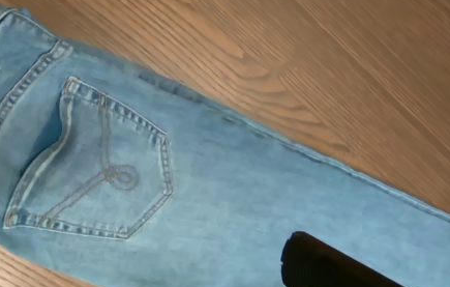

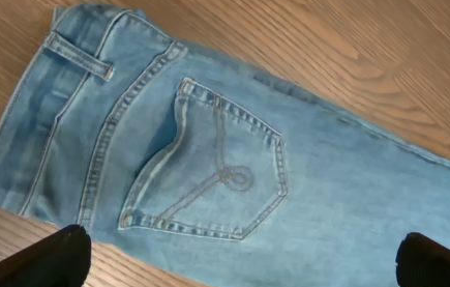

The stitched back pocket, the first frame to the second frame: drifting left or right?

Right

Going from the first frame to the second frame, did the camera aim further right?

No

